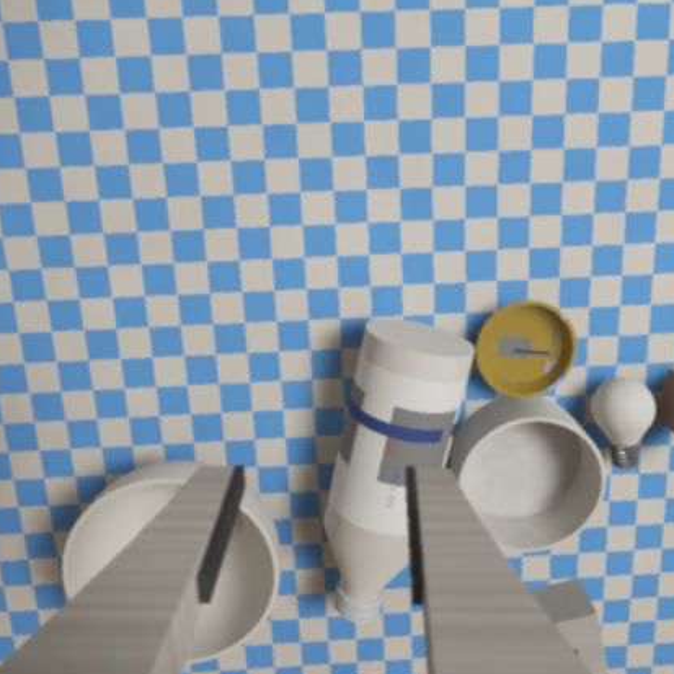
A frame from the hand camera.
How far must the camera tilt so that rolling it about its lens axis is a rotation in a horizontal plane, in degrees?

17°

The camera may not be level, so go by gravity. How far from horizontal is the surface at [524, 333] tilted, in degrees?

0°

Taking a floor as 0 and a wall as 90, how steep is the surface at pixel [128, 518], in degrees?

42°

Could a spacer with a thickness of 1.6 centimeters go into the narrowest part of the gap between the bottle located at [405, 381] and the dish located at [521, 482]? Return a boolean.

False

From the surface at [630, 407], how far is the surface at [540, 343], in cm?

6.4 centimeters

